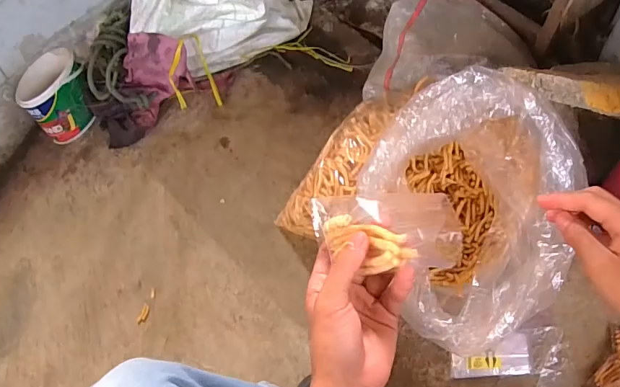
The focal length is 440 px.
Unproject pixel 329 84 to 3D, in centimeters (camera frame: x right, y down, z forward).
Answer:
(3.8, -25.8, 102.6)

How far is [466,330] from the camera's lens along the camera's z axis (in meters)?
0.581

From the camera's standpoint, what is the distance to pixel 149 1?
926mm

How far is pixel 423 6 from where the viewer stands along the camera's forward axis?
890 millimetres

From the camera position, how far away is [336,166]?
71.4 centimetres

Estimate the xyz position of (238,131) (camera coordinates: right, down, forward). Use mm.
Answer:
(-164, -142, 989)

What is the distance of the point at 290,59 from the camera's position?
1069 millimetres

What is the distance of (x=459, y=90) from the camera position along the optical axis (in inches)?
22.15

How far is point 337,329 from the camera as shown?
1.012ft

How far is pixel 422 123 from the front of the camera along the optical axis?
1.845ft

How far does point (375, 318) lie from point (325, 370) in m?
0.065

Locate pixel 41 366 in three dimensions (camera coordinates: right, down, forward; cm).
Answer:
(-62.0, 32.9, 79.5)

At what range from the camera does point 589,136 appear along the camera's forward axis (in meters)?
0.761
